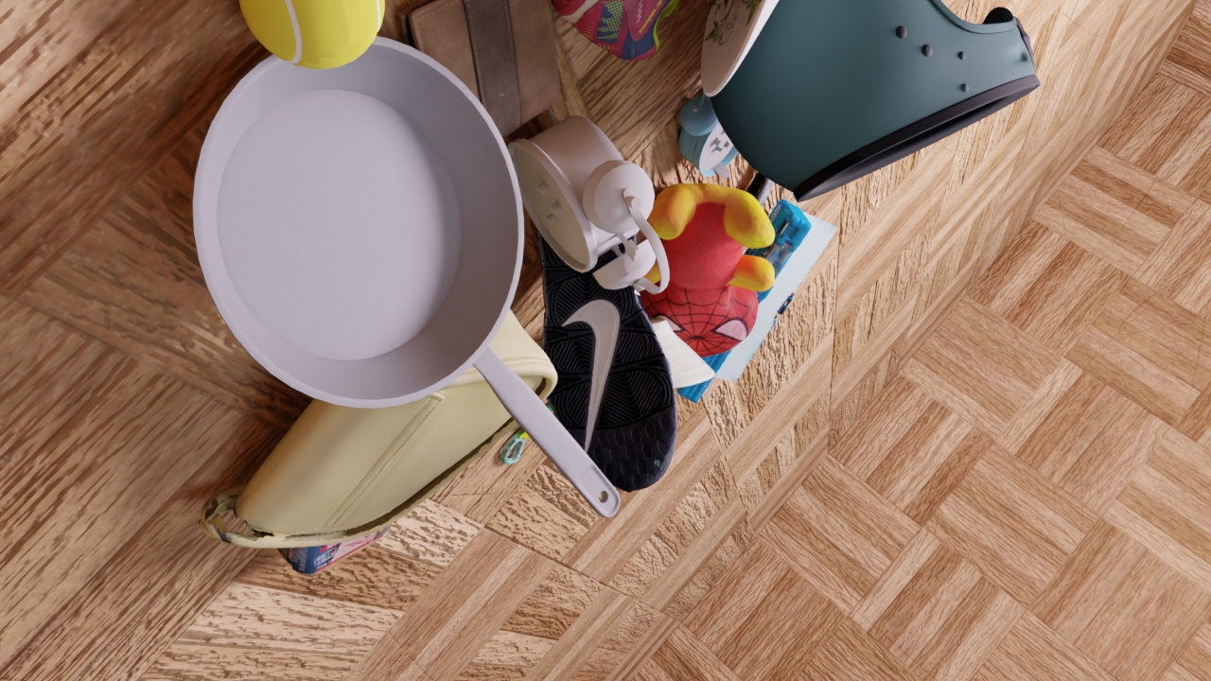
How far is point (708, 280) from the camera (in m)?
0.842
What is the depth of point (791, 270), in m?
1.000
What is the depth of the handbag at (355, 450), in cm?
62.6
